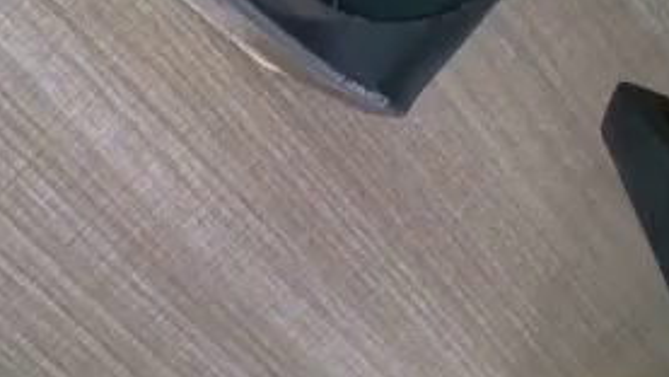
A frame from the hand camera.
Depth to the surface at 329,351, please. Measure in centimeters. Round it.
Its depth is about 23 cm.
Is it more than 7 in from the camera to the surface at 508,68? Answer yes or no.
yes
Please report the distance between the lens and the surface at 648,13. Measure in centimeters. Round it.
It's about 24 cm away.
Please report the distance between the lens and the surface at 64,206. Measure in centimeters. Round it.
That's 20 cm.
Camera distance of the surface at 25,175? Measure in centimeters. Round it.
Close to 20 cm.
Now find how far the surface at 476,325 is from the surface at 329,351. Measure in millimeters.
It's about 45 mm.
